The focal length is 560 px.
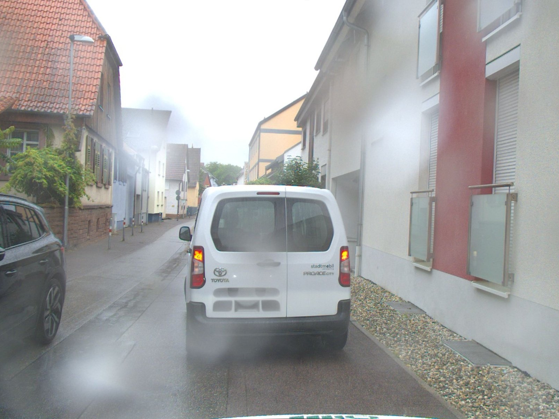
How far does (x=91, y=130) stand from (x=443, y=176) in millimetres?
15969

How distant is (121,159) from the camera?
33924 mm

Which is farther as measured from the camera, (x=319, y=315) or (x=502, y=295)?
(x=502, y=295)

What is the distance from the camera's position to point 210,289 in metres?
5.69

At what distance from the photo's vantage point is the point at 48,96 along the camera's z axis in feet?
63.6

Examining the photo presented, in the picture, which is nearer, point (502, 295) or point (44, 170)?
point (502, 295)

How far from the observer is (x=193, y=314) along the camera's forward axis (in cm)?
555

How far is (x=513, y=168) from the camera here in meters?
6.33

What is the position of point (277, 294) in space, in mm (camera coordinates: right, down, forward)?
(-15, 823, 5721)

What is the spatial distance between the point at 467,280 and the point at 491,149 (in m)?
1.64

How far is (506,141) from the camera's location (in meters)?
6.54

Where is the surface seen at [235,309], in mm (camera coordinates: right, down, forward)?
(-438, 957, 5672)

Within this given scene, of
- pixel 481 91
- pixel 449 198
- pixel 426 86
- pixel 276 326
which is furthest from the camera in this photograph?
pixel 426 86

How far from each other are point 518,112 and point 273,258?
10.6 feet

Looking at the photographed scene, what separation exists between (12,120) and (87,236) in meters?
4.58

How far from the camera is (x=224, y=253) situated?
5.70 metres

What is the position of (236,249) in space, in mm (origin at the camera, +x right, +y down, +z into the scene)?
(-435, 386, 5725)

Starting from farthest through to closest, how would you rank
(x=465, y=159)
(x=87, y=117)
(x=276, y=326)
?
(x=87, y=117) > (x=465, y=159) > (x=276, y=326)

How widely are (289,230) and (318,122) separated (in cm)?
1962

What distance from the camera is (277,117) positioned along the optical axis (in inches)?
2139

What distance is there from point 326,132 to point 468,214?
14.5 meters

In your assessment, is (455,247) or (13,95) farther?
(13,95)

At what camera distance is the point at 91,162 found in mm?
21696
